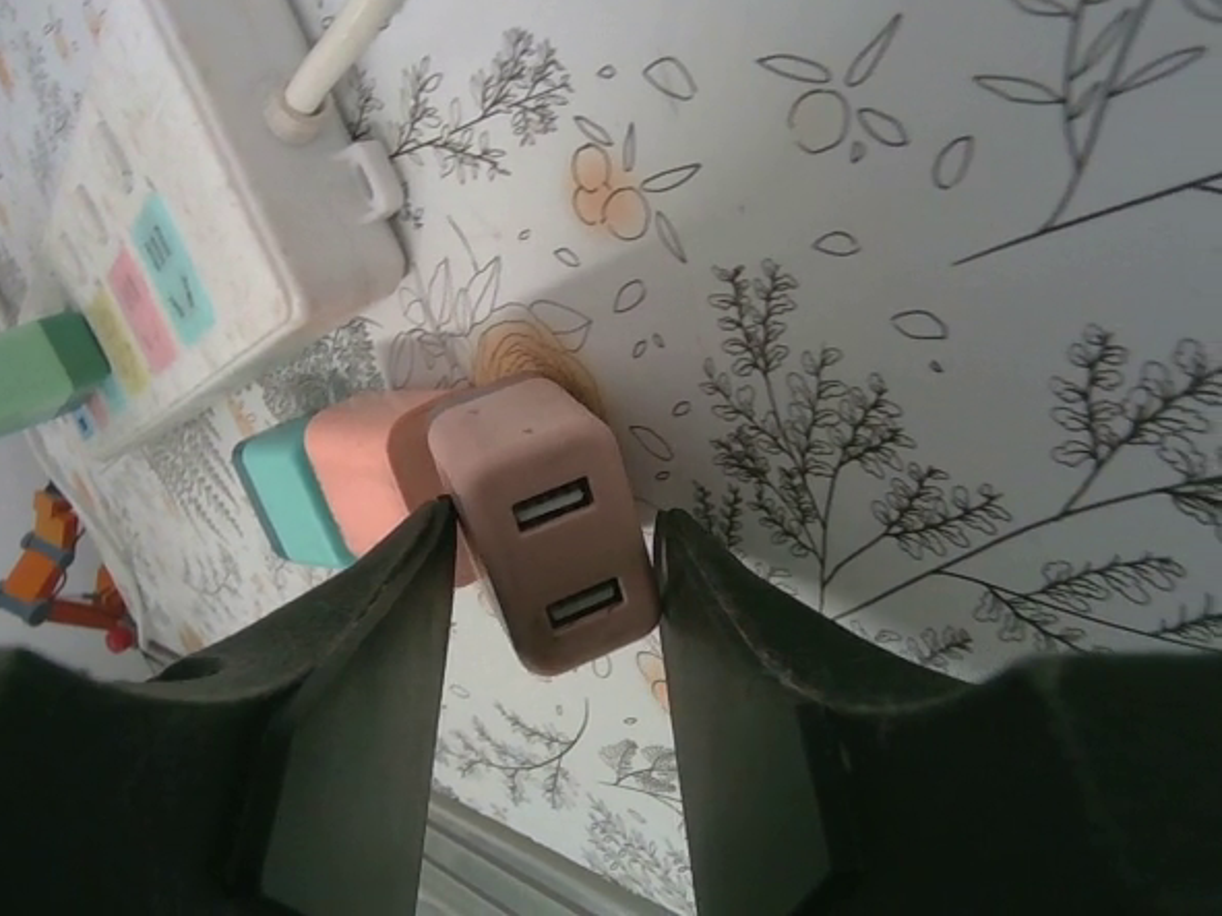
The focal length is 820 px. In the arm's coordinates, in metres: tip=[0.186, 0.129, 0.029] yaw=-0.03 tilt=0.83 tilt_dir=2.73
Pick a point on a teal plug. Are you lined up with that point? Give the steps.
Teal plug: pixel (7, 383)
Spot straight below the gripper: (623, 476)
Offset right in the image ≈ -0.212 m
Offset up in the image ≈ -0.042 m, after correcting for the viewing angle (in raw pixels, the point is above the landing spot)
Image right, in the arm's axes = (cos(yaw), sin(yaw)) = (cos(-0.03), sin(-0.03)) = (1.000, -0.030)
Image up, in the arm's axes = (-sin(yaw), cos(yaw)) = (0.030, 1.000)
Move = offset right × image right + offset up × image up = -0.212 × (1.000, -0.030) + (-0.042) × (0.030, 1.000) = (-0.213, -0.036) m
Goal = tip + move = (0.186, 0.129) + (-0.213, -0.036) = (-0.027, 0.093) m
Distance to move = √((-0.213)² + (-0.036)²) = 0.216 m
Lined up (within 0.02 m)? 0.216 ≥ 0.02, so no
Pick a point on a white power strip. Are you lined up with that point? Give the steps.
White power strip: pixel (209, 242)
Spot straight below the gripper: (623, 476)
Offset right in the image ≈ -0.095 m
Offset up in the image ≈ 0.031 m
Image right, in the arm's axes = (cos(yaw), sin(yaw)) = (cos(-0.03), sin(-0.03)) = (1.000, -0.030)
Image up, in the arm's axes = (-sin(yaw), cos(yaw)) = (0.030, 1.000)
Move = offset right × image right + offset up × image up = -0.095 × (1.000, -0.030) + 0.031 × (0.030, 1.000) = (-0.094, 0.034) m
Goal = tip + move = (0.186, 0.129) + (-0.094, 0.034) = (0.092, 0.163) m
Distance to move = √((-0.094)² + 0.034²) = 0.100 m
Lined up (within 0.02 m)? 0.100 ≥ 0.02, so no
